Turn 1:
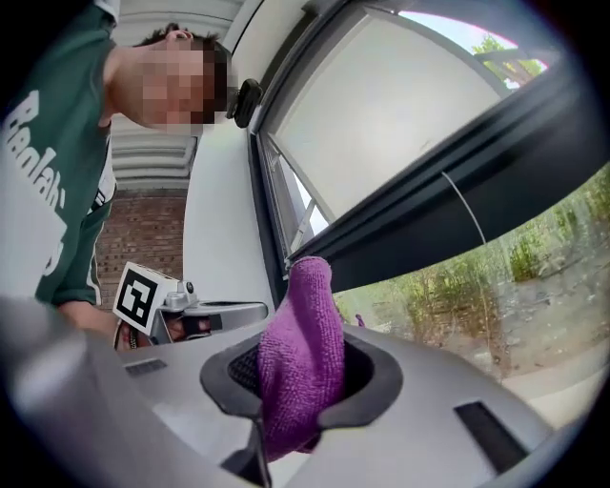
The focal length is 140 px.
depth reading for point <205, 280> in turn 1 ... 332 millimetres.
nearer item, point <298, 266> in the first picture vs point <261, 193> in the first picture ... Point <298, 266> in the first picture.
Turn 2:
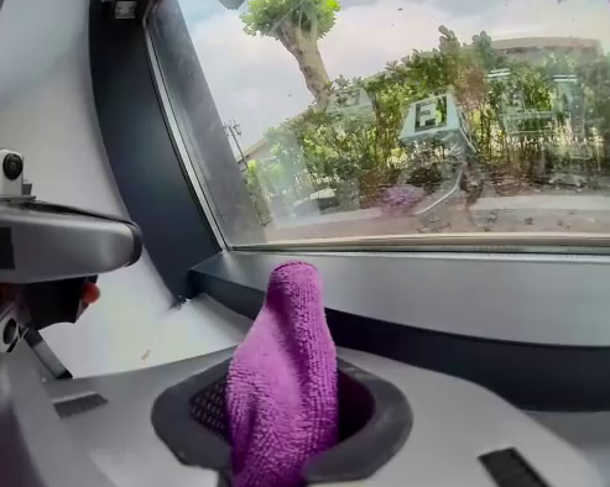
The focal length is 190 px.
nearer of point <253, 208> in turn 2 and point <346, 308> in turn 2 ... Point <346, 308> in turn 2.
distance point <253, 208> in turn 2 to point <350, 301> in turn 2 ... 218 millimetres.
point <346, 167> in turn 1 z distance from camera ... 478 millimetres.
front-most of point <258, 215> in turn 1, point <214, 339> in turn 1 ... Point <214, 339> in turn 1.
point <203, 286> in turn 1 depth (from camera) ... 325 millimetres.
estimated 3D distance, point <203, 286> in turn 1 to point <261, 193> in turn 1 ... 371 millimetres.
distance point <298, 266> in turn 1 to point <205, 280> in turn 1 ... 354 millimetres.
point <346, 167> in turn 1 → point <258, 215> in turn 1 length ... 366 millimetres.
